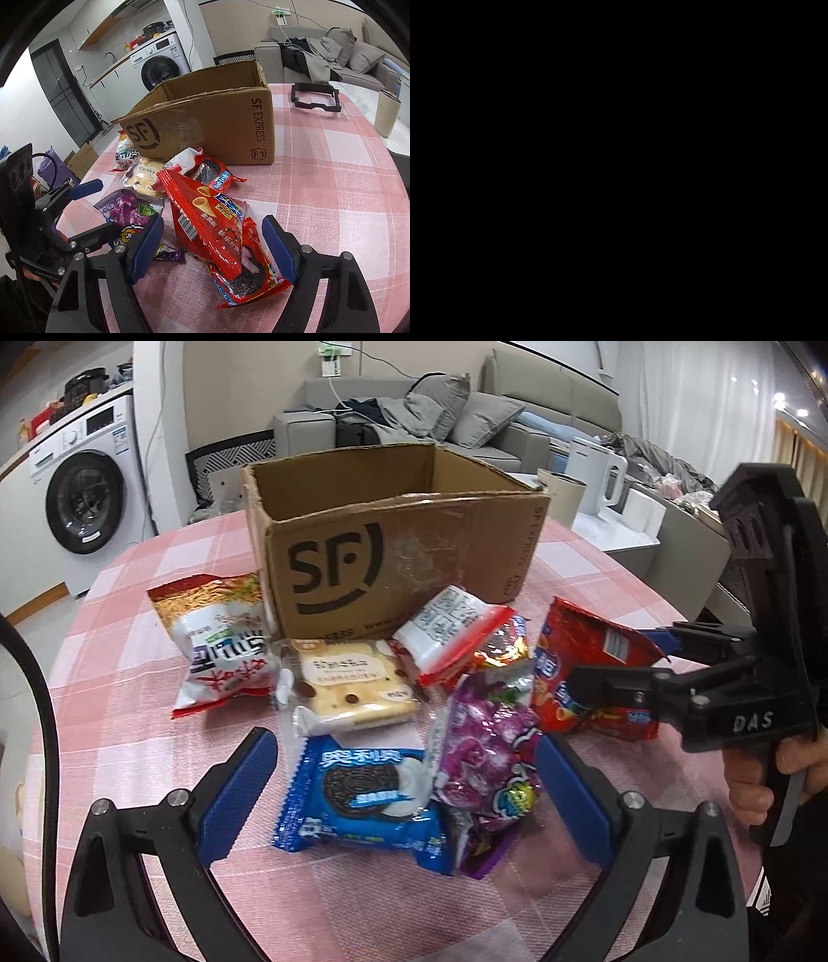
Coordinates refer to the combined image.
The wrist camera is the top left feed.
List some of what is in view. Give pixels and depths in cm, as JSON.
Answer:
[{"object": "red cone-snack bag", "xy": [213, 218], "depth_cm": 10.1}, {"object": "worktop", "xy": [333, 192], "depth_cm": 14.7}, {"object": "cardboard box", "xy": [205, 123], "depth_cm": 17.1}]

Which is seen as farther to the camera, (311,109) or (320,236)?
(311,109)

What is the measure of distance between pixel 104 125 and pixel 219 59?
2180 mm

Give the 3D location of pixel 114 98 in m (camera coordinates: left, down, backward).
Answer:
(1.497, -1.200, -1.840)

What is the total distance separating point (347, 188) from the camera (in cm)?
14.2

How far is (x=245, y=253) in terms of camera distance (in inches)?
4.44

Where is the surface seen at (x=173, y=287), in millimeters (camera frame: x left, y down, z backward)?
(40, 115, -130)

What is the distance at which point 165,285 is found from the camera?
0.436 feet

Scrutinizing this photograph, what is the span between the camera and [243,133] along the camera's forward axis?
0.559 feet

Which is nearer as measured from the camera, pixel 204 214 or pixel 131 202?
pixel 204 214

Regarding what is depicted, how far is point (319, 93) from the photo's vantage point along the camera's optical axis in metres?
0.305

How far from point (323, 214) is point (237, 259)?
0.382 ft

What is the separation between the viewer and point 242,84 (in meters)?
0.259

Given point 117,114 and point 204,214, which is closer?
point 204,214

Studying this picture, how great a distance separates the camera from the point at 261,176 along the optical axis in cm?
19.3

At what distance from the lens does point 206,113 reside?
0.526 ft

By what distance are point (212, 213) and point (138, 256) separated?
55 mm

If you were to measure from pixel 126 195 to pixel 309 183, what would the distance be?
212mm
